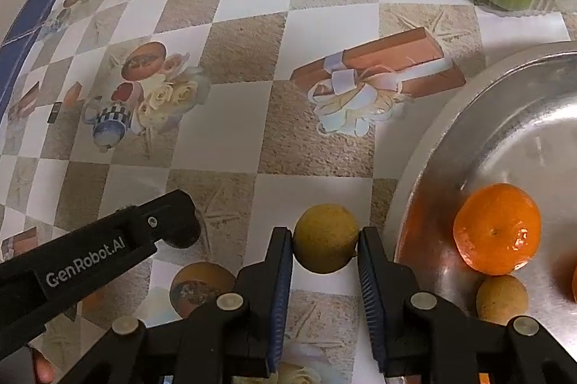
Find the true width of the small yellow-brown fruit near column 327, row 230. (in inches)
Around 0.9 in across.
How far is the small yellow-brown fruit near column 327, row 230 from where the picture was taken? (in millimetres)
114 mm, roughly.
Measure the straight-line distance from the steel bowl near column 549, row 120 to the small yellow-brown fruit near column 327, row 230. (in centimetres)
approx 14.0 cm
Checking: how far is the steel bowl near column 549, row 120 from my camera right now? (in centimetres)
The depth is 15.9 cm.
